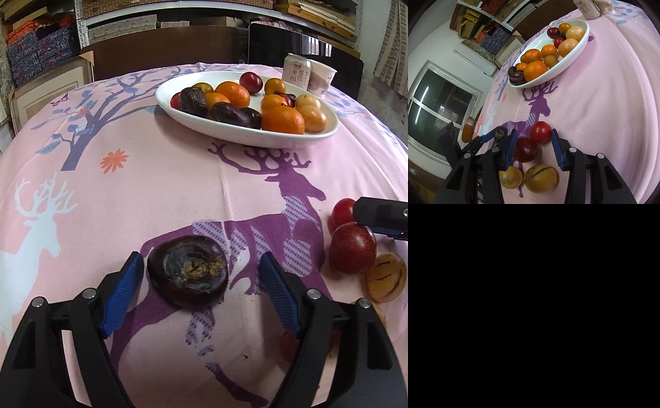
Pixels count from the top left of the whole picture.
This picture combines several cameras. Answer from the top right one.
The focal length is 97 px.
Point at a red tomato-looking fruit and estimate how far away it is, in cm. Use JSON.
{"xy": [541, 132], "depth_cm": 11.8}
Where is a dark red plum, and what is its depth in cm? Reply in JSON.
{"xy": [525, 149], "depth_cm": 11.2}
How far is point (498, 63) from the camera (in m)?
1.35
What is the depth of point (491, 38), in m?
1.09
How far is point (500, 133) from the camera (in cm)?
20.8
